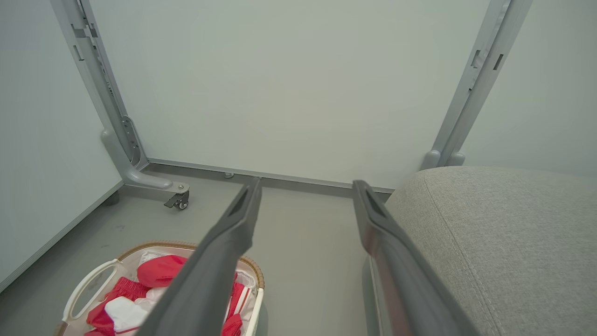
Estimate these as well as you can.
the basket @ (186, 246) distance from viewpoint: 0.458 metres.
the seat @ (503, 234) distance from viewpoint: 0.262 metres.
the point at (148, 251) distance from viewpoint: 0.455 metres.
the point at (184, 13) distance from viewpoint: 0.548 metres.
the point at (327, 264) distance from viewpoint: 0.600 metres.
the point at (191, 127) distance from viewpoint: 0.730 metres.
